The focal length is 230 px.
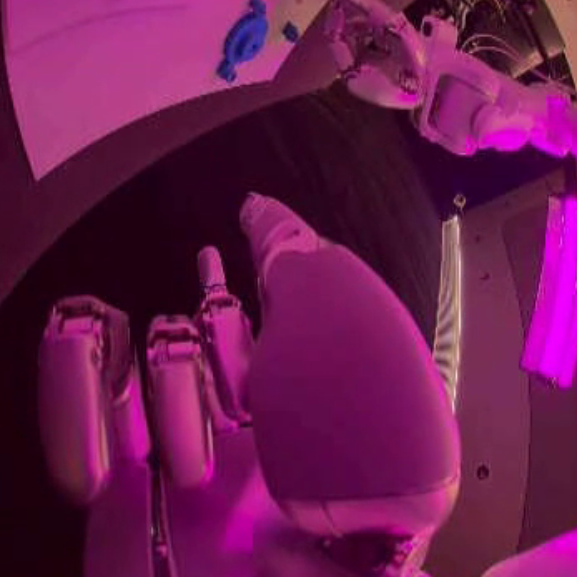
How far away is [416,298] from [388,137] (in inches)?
46.87

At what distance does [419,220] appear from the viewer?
6.272 ft

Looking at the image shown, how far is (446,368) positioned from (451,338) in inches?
9.45

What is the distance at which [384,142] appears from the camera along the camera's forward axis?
170.7 centimetres

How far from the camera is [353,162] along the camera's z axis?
129.1 cm

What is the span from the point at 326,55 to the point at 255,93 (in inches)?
8.87

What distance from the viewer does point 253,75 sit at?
0.989 ft

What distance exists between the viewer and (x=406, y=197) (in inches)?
70.54

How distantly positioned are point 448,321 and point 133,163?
2.21 metres

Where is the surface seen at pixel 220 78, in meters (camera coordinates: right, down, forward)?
(-0.088, -0.228, 0.244)

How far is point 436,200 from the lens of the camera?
2.43 metres

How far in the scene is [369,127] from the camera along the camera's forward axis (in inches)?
61.49

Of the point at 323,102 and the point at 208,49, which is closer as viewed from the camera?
the point at 208,49

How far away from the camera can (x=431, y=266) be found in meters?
1.92

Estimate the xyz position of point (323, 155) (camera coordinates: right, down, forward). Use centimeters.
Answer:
(18.8, -55.8, 109.5)

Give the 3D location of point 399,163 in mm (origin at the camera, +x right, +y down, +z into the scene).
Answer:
(1049, -930, 1840)

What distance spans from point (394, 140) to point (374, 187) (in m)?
0.88

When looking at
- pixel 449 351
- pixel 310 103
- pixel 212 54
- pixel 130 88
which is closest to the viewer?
pixel 130 88

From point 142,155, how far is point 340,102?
1.49 metres

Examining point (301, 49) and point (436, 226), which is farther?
point (436, 226)

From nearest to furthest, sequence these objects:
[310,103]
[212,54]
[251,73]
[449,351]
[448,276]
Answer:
1. [212,54]
2. [251,73]
3. [310,103]
4. [449,351]
5. [448,276]

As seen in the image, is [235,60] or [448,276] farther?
[448,276]

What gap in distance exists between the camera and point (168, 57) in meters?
0.15
